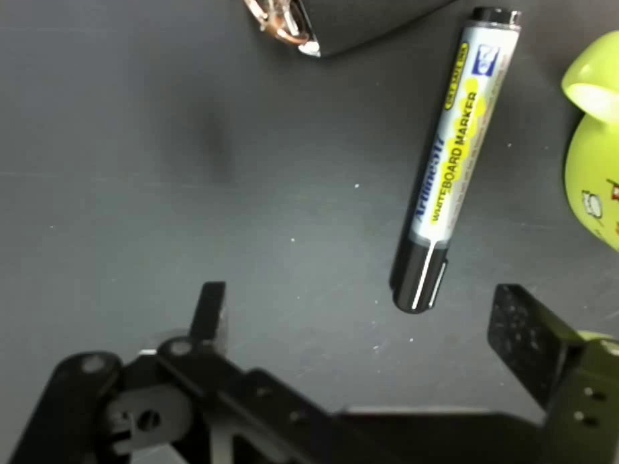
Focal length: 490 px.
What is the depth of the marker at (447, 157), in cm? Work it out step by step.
Physical size ≈ 1.9 cm
Edge pixels: (428, 151), (474, 166)
Apparent size = sqrt((474 - 428)^2 + (166 - 151)^2) = 48 px
Depth = focal length * physical size / apparent size = 490 * 1.9 / 48 = 19.4 cm
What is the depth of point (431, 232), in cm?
20.9
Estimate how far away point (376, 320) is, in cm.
24.9
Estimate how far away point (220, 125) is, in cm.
21.1
